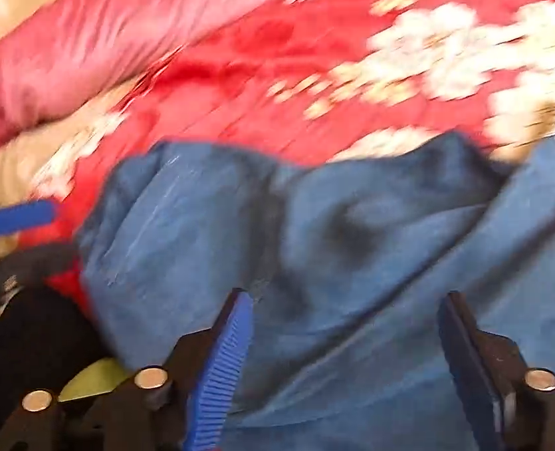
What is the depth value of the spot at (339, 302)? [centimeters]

20.9

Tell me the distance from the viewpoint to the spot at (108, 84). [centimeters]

61.4

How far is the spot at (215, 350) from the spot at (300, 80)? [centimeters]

35.4

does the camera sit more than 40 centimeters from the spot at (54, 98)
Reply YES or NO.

YES.

